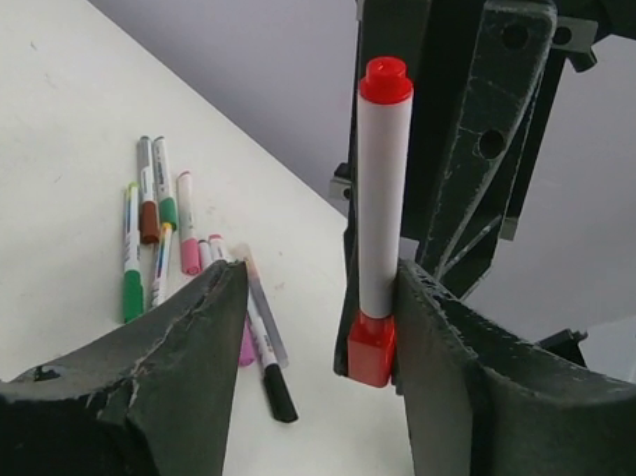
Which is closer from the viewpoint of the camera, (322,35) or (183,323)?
(183,323)

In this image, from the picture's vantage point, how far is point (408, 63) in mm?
172

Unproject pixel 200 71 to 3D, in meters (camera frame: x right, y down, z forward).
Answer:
(-0.150, -0.212, 0.687)

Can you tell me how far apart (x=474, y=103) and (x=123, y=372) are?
0.132 metres

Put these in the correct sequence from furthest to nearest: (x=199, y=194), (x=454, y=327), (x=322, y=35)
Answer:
(x=322, y=35), (x=199, y=194), (x=454, y=327)

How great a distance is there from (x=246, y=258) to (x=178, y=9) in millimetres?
386

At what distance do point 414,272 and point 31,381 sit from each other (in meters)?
0.085

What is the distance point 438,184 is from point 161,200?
0.324 metres

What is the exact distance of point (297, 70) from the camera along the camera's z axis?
0.651 meters

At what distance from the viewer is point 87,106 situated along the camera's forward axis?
49.5 centimetres

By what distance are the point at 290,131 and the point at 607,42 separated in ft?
1.189

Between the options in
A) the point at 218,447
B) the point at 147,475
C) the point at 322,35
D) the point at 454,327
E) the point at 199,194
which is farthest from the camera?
the point at 322,35

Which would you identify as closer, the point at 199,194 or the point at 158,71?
the point at 199,194

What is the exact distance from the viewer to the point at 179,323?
0.098m

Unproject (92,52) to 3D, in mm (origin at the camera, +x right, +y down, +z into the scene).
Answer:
(-241, -199, 573)

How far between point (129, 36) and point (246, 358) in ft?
1.525

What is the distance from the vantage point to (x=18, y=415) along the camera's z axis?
0.045m

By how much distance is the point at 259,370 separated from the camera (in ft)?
1.287

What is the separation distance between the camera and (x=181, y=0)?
664mm

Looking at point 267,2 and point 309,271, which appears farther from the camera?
point 267,2

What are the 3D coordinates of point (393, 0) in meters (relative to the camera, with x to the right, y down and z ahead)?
(0.024, -0.075, 0.168)

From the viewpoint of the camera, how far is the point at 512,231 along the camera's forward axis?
21.7 centimetres

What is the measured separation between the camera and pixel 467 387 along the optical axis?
0.239 feet
